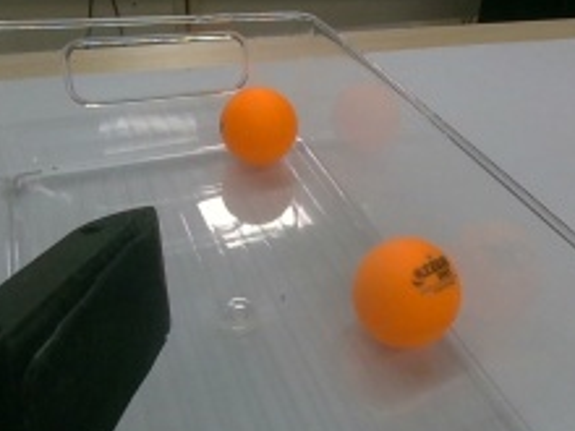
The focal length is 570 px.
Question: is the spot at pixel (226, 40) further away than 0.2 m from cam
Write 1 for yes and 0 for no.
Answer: 1

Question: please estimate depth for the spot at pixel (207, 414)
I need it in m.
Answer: 0.198 m

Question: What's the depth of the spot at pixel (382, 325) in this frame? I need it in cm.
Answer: 20.1 cm

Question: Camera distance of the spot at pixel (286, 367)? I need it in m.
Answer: 0.213 m

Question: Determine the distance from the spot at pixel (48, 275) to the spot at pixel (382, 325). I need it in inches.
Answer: 5.7 in

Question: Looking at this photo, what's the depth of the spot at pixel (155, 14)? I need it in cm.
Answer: 148.5 cm

